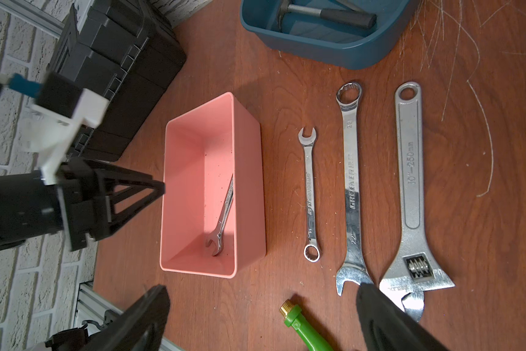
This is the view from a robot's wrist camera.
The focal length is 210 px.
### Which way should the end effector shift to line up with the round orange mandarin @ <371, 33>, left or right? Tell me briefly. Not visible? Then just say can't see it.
can't see it

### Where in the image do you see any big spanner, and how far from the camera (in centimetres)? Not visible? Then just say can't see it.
<351, 178>, 26.2 cm

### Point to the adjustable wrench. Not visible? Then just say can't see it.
<410, 190>

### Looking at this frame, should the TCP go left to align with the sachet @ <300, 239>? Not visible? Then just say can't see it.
can't see it

